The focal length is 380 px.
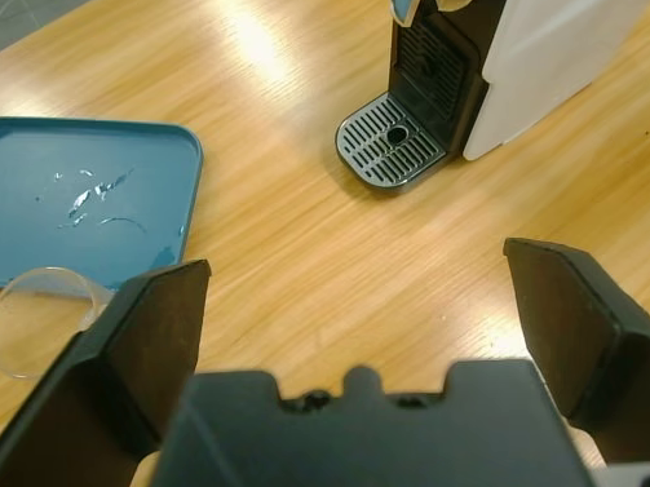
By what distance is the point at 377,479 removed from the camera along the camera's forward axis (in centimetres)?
4.1

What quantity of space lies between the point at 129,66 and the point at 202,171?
15.3cm

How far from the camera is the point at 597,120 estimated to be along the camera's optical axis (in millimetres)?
368

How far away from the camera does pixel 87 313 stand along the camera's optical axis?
333 millimetres

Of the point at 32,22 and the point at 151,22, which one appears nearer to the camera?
the point at 151,22

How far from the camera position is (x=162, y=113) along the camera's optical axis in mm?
409

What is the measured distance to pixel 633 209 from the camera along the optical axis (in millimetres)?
330

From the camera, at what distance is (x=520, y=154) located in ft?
1.18

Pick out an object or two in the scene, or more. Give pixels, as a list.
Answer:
- clear glass tumbler [44, 321]

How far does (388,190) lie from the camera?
0.34m

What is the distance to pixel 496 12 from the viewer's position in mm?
218

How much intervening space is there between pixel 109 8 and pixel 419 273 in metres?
0.45

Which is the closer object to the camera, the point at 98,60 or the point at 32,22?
the point at 98,60

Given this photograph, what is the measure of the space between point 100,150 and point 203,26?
175 mm

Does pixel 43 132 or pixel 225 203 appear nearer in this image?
pixel 225 203

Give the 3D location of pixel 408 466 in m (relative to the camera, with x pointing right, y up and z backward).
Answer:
(0.010, -0.026, -0.042)

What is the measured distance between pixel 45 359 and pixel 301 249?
22.8cm

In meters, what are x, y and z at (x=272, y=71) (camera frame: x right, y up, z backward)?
(-0.053, 0.173, -0.420)
